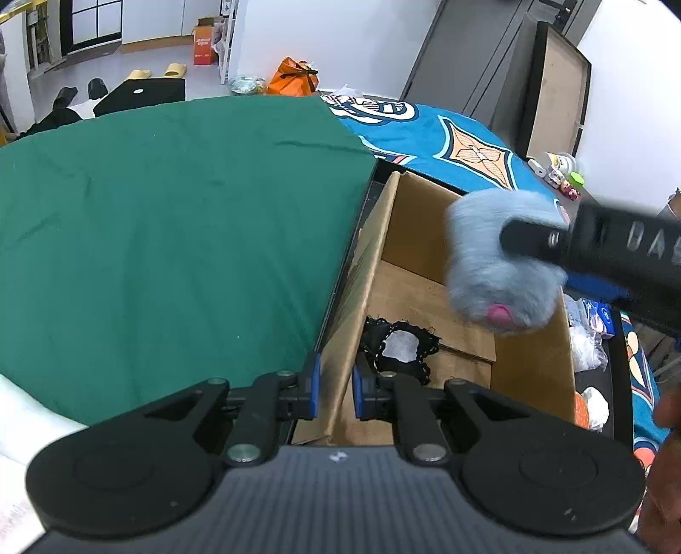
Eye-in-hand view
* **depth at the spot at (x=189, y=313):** 22.9 cm.
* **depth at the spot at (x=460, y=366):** 24.4 cm.
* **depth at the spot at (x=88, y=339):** 19.2 cm.
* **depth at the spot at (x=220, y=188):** 31.3 cm.
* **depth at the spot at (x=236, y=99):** 42.5 cm.
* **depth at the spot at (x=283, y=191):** 33.0 cm.
